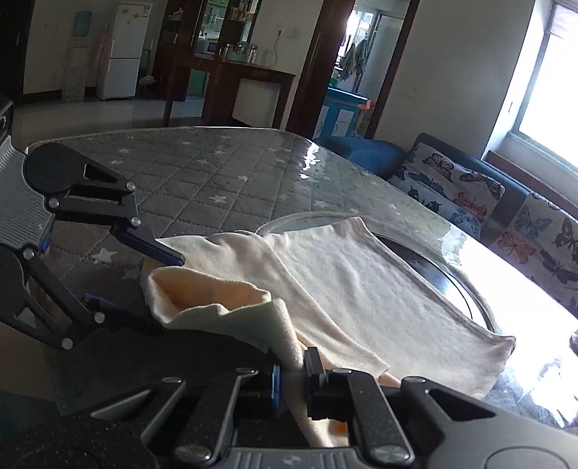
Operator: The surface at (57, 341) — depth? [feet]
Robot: 0.5 feet
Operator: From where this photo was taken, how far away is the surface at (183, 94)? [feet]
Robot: 14.0 feet
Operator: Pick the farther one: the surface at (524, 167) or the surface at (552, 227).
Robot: the surface at (524, 167)
